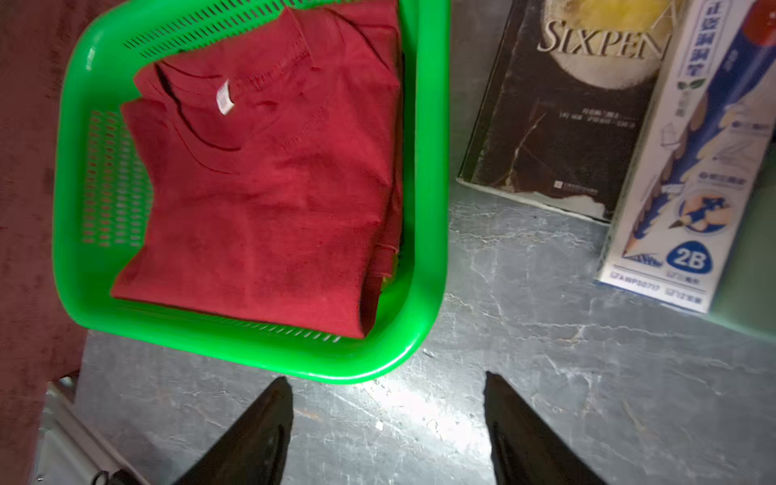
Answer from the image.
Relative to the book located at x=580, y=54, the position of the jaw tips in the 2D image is lower.
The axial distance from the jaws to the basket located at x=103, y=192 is 21.7 centimetres.
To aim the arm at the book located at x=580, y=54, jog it 13.4 centimetres to the right and 11.0 centimetres up.
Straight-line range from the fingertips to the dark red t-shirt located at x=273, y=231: 15.9 centimetres.
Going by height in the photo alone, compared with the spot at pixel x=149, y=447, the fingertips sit higher.
